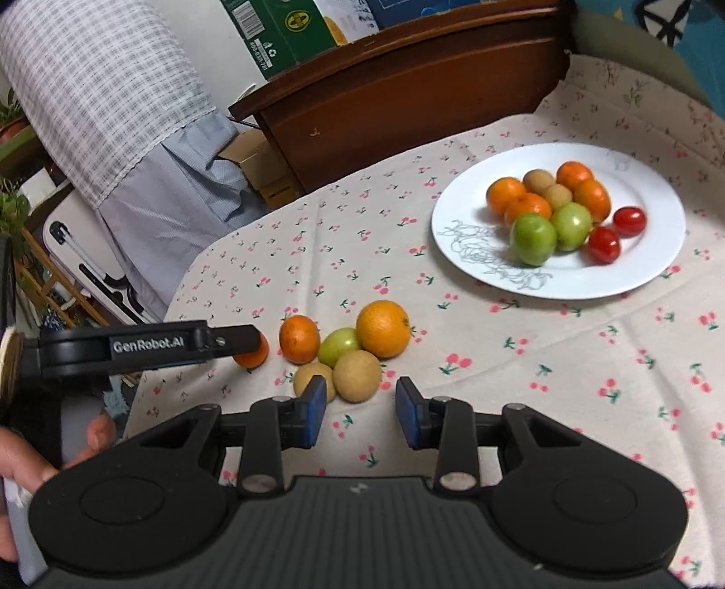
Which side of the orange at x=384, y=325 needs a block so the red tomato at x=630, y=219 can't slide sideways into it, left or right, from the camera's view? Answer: right
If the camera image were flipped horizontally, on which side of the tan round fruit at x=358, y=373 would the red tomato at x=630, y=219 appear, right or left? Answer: left
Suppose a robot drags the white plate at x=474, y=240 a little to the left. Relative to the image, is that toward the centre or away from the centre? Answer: toward the centre
